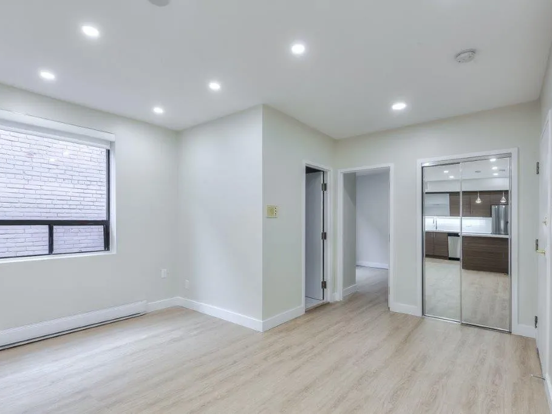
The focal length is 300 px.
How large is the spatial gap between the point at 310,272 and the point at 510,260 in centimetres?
264

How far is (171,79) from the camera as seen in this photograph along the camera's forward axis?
118 inches

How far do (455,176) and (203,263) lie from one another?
11.9 ft

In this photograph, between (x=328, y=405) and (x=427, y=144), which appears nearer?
(x=328, y=405)

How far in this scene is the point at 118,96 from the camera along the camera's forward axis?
3.42 meters

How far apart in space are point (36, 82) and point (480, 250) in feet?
17.7

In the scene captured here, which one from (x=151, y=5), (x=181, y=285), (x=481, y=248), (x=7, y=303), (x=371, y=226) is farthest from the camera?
(x=371, y=226)

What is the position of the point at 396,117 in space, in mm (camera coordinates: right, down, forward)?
(1594, -1187, 3947)

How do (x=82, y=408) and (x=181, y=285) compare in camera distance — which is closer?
(x=82, y=408)

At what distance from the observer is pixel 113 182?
399 centimetres

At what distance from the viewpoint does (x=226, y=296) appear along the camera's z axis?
3.95m

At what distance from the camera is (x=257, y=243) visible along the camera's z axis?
361 cm

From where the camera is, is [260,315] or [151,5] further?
[260,315]

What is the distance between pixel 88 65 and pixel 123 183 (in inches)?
66.9

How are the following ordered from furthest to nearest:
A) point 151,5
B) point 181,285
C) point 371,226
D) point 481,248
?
point 371,226
point 181,285
point 481,248
point 151,5

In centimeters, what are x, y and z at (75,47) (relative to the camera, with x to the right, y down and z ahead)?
(-164, -130, 244)

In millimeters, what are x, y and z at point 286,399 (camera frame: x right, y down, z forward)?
(82, 1446, 2234)

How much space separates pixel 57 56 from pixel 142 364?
2.84 metres

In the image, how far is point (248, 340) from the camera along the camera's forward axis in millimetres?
3289

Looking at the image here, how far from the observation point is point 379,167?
4502mm

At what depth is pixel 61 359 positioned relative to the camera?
2864mm

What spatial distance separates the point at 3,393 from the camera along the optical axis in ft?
7.60

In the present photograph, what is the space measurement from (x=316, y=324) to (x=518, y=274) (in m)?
2.41
